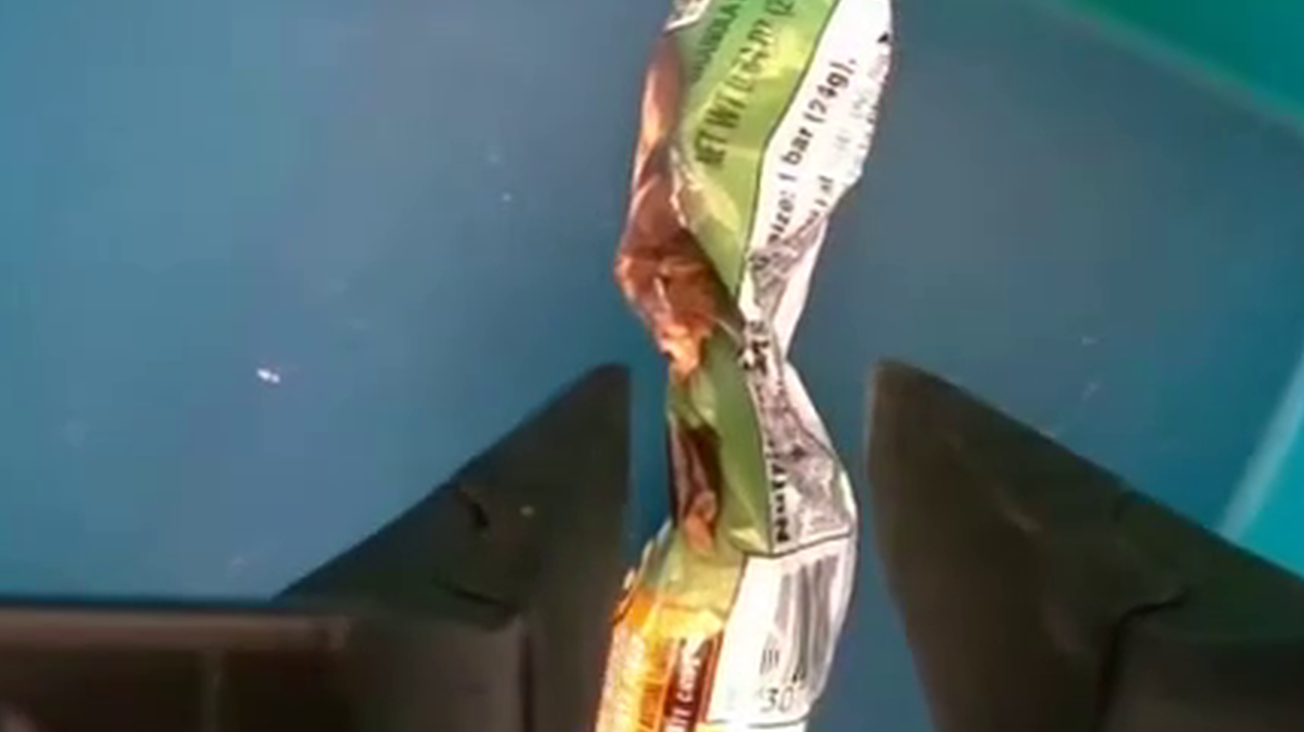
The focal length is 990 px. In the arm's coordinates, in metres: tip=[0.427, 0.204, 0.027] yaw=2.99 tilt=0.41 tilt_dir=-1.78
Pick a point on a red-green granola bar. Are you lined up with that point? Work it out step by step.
Red-green granola bar: at (758, 135)
Going straight down, the gripper lands at: (720, 407)
Error right in the picture ≈ 0.004 m
Error up in the picture ≈ 0.030 m
Picture right, in the arm's axes = (cos(yaw), sin(yaw)) = (cos(2.99), sin(2.99)) = (-0.989, 0.151)
Picture up, in the arm's axes = (-sin(yaw), cos(yaw)) = (-0.151, -0.989)
Move = error right × picture right + error up × picture up = 0.004 × (-0.989, 0.151) + 0.030 × (-0.151, -0.989) = (-0.008, -0.029) m
Goal = tip + move = (0.427, 0.204) + (-0.008, -0.029) = (0.419, 0.175) m
Length of the move = √((-0.008)² + (-0.029)²) = 0.030 m
Lined up (within 0.02 m)? 0.030 ≥ 0.02, so no
